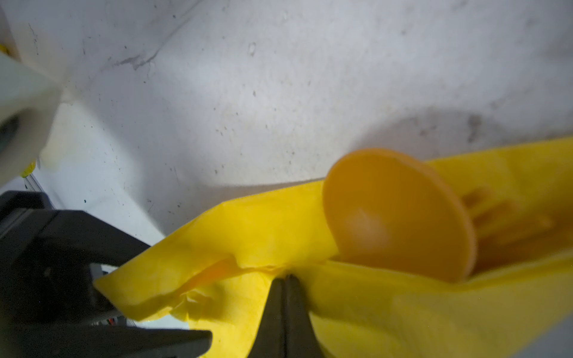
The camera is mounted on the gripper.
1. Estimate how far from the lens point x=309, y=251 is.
approximately 3.3 in
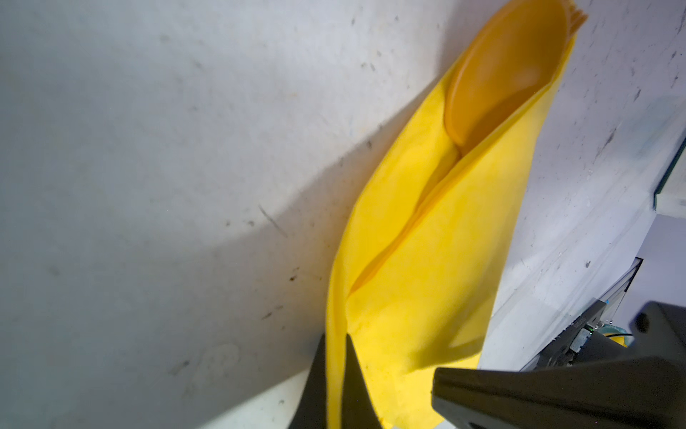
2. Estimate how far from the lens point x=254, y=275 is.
approximately 2.8 in
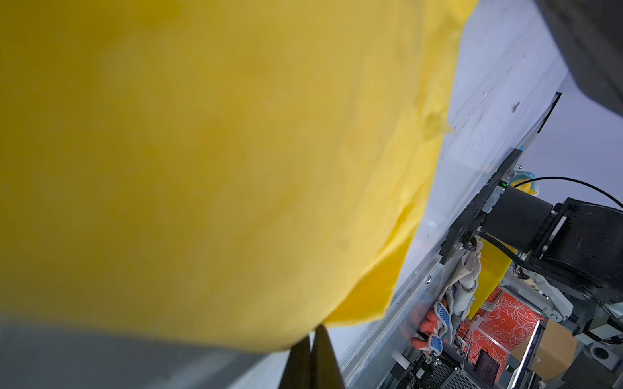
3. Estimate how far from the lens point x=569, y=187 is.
approximately 21.0 in
